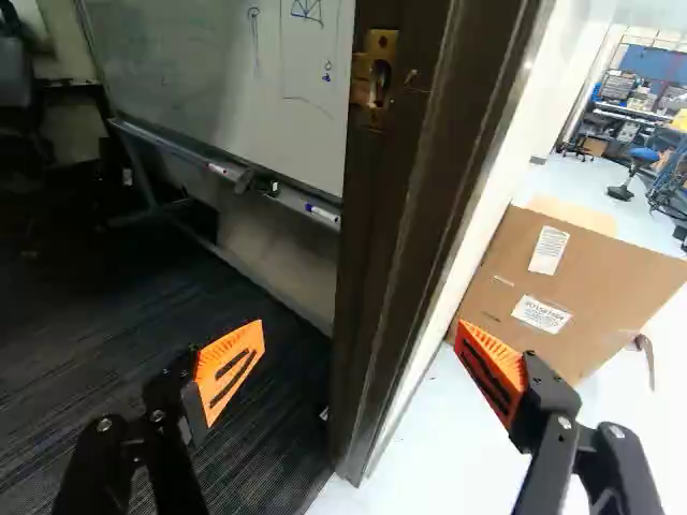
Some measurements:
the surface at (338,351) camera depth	48 cm
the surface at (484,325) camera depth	113 cm
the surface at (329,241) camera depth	105 cm
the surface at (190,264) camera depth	156 cm
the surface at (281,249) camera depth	129 cm
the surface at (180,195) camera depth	215 cm
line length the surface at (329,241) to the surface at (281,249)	36 cm
